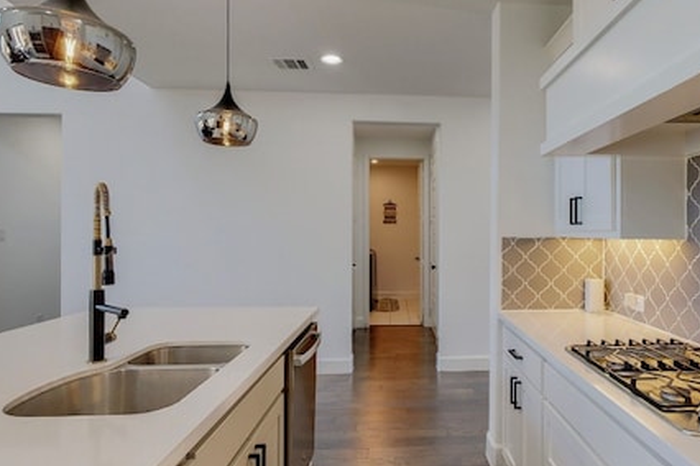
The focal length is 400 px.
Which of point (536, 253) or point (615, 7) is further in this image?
point (536, 253)

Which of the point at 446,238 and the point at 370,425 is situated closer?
the point at 370,425

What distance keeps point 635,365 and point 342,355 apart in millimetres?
2845

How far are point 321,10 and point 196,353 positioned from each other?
2.00m

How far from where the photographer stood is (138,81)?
11.8ft

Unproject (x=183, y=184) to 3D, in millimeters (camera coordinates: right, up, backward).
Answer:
(-1638, 475, -3816)

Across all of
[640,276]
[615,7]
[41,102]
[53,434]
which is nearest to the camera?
[53,434]

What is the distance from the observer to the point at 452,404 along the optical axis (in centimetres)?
325

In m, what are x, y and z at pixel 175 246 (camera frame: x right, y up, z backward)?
(-1.72, -0.13, -3.82)

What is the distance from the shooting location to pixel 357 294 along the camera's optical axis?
555cm

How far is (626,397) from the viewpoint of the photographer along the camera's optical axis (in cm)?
119

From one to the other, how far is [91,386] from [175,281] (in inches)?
106

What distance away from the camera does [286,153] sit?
3877 mm

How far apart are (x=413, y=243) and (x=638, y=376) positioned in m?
6.62

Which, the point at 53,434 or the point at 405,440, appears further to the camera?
the point at 405,440

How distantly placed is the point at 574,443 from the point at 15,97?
16.1 ft

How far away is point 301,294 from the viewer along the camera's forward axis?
3916 mm

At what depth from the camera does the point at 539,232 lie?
232 cm

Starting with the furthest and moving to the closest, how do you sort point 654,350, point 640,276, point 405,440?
point 405,440
point 640,276
point 654,350

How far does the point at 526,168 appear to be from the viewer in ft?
7.58

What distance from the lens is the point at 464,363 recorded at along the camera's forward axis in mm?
4066

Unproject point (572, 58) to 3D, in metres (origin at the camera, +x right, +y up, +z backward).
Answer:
(0.77, 0.61, -1.44)

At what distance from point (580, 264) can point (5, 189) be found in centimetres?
525
